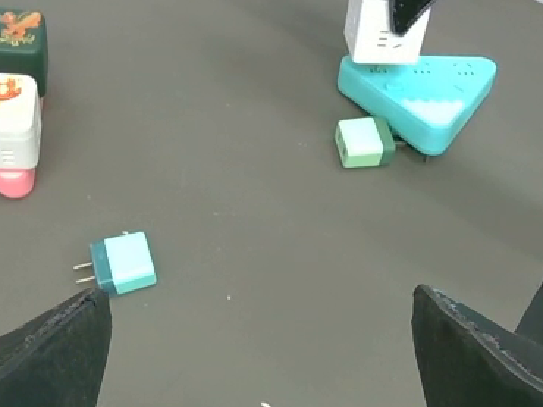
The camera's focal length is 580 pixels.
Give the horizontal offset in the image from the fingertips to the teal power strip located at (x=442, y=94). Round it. right by 17 cm
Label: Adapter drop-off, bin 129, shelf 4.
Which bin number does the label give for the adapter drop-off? The label gives bin 129.
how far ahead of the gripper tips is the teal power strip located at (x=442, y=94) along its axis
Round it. 35 cm
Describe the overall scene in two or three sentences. A plain grey surface holds several colourful electrical items, including a teal triangular unit at the upper right with small blocks attached to it. A teal and pale block with metal prongs lies on its own toward the lower left, and decorated dark green and white blocks sit at the left edge. Two dark gripper fingers reach in from the bottom corners.
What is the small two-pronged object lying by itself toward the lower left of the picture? Charger
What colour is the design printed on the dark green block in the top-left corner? Orange
